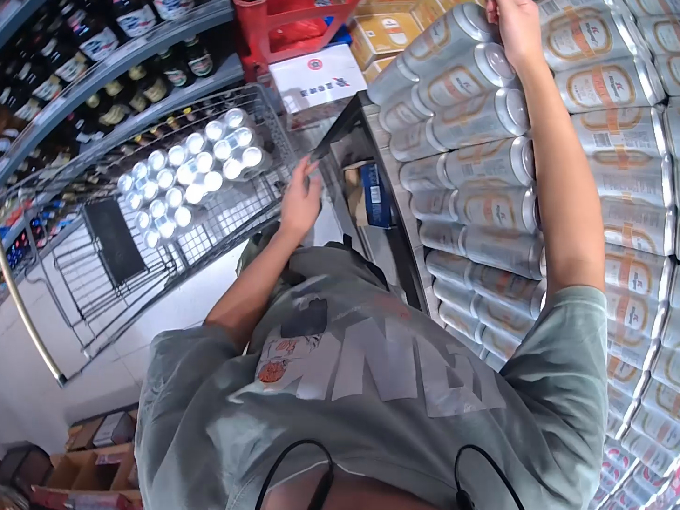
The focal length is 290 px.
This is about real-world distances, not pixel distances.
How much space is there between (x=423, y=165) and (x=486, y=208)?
0.565ft

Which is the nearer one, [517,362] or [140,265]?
[517,362]

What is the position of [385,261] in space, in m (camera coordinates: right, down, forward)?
(0.161, 0.024, 1.008)

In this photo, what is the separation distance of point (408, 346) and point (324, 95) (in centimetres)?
102.2

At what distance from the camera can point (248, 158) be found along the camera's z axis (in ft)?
2.378

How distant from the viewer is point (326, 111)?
1.127m

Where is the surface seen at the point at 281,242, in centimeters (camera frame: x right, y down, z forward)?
(-10.1, -2.2, 49.0)

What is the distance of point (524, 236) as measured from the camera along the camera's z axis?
32.2cm

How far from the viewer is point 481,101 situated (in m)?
0.290

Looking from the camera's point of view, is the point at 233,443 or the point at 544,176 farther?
the point at 544,176

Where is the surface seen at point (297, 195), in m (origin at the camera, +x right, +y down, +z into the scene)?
(-0.075, -0.104, 0.491)

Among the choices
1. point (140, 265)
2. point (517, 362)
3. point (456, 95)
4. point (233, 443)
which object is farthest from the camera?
point (140, 265)

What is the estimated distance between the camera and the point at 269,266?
473 mm

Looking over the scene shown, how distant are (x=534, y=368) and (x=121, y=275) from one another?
0.912m

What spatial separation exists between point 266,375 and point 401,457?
0.447 feet

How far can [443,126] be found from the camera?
389 mm

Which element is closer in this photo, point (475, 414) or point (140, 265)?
point (475, 414)

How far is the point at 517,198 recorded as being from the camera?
309mm

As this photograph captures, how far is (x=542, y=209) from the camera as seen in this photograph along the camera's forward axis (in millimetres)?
271

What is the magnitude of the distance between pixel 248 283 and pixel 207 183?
1.472 feet

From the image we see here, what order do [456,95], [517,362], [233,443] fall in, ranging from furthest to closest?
[456,95] → [517,362] → [233,443]

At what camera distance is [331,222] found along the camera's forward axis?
1423 mm

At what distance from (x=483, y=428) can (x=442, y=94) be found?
16.00 inches
